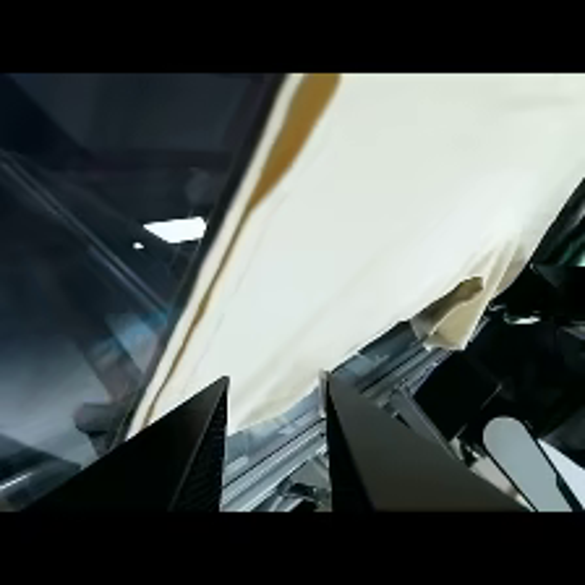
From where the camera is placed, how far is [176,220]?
0.221m

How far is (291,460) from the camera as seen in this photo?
49.5 cm

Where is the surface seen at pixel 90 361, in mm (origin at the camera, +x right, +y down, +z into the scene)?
(-71, 23, 242)

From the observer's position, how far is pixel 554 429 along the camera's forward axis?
5.629 ft

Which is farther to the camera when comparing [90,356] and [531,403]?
[531,403]

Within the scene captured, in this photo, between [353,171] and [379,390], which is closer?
[353,171]

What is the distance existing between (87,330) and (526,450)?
0.629m

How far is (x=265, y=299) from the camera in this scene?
0.324 m

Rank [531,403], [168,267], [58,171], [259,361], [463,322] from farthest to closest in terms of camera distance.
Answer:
1. [531,403]
2. [463,322]
3. [259,361]
4. [168,267]
5. [58,171]

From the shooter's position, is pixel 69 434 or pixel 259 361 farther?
pixel 259 361

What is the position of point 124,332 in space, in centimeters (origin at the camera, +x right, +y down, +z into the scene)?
(-5.8, 1.2, 24.6)

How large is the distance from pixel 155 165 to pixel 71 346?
2.99 inches

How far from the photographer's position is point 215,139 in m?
0.206

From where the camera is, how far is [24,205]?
0.545 ft

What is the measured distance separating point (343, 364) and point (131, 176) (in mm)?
386

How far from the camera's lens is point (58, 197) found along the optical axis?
17.3cm

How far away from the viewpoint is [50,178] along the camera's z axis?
0.167 metres

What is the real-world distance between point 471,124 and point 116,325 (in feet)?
0.798

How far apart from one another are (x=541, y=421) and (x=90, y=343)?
5.613 ft

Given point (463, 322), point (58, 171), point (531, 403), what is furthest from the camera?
point (531, 403)

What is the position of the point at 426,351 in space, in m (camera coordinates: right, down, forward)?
(0.183, 0.057, 0.745)

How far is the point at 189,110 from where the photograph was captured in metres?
0.188

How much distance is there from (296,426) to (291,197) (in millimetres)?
289
